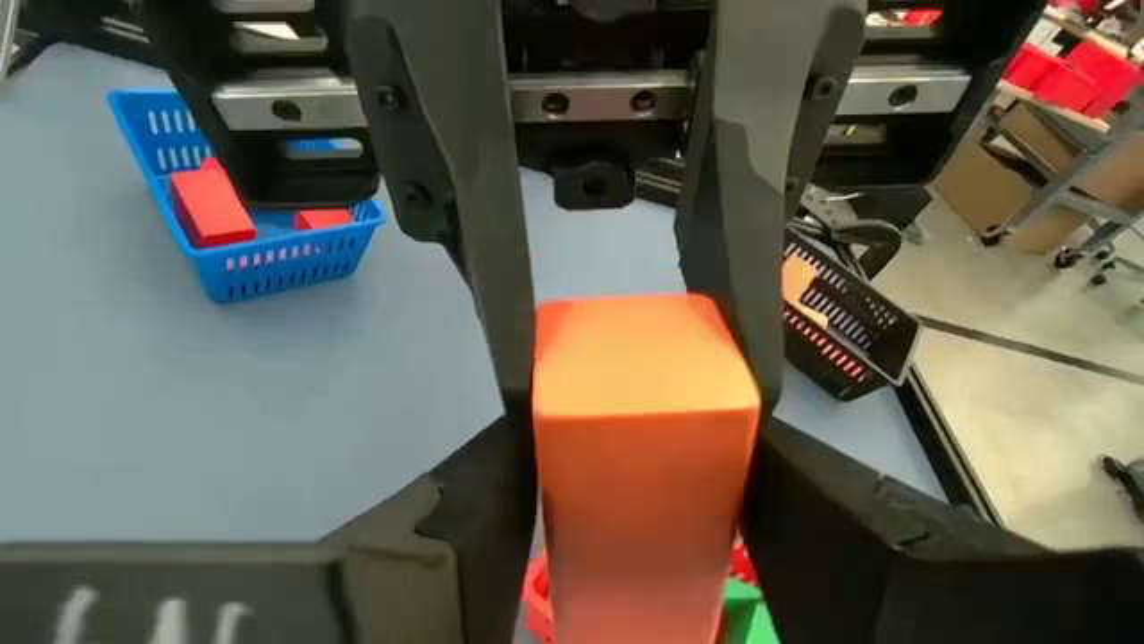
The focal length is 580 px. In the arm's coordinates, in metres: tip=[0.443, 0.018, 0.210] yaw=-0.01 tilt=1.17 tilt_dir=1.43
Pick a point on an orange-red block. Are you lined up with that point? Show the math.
Orange-red block: at (646, 392)
Where the gripper would land if it went straight down: (629, 423)
Gap right in the image: about -0.009 m, after correcting for the viewing angle (in raw pixels, the point is right of the landing spot)
Gap up in the image: about -0.014 m, after correcting for the viewing angle (in raw pixels, the point is above the landing spot)
Image right, in the arm's axes = (cos(yaw), sin(yaw)) = (cos(-0.01), sin(-0.01)) = (1.000, -0.010)
Image up, in the arm's axes = (-sin(yaw), cos(yaw)) = (0.010, 1.000)
Move = gap right * image right + gap up * image up = -0.009 * (1.000, -0.010) + (-0.014) * (0.010, 1.000) = (-0.009, -0.014) m
New position = tip + move = (0.443, 0.018) + (-0.009, -0.014) = (0.434, 0.004) m
Distance to move = sqrt((-0.009)^2 + (-0.014)^2) = 0.017 m
Lined up (within 0.02 m)? 0.017 < 0.02, so yes
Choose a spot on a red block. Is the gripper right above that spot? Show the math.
Red block: at (217, 222)
Where the gripper would land if it went straight down: (629, 423)
Gap right in the image: about -0.179 m
Gap up in the image: about 0.216 m
Image right, in the arm's axes = (cos(yaw), sin(yaw)) = (cos(-0.01), sin(-0.01)) = (1.000, -0.010)
Image up, in the arm's axes = (-sin(yaw), cos(yaw)) = (0.010, 1.000)
Move = gap right * image right + gap up * image up = -0.179 * (1.000, -0.010) + 0.216 * (0.010, 1.000) = (-0.177, 0.218) m
New position = tip + move = (0.443, 0.018) + (-0.177, 0.218) = (0.266, 0.236) m
Distance to move = sqrt((-0.177)^2 + 0.218^2) = 0.281 m
Lined up (within 0.02 m)? 0.281 >= 0.02, so no
